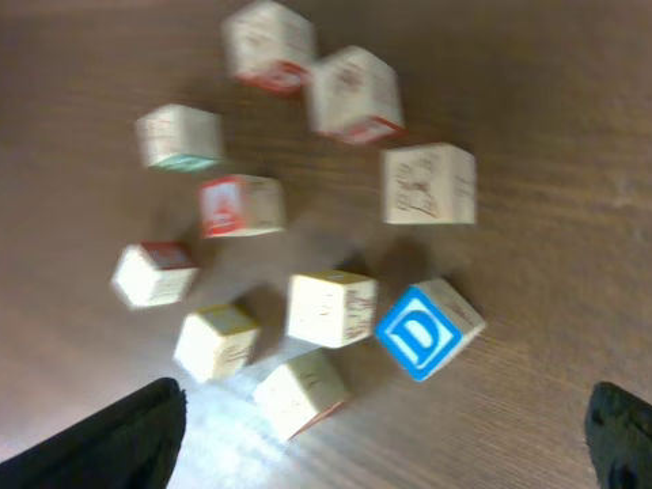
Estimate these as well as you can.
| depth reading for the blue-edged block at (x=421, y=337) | 18 cm |
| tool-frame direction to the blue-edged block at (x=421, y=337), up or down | down |
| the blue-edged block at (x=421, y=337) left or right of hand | right |
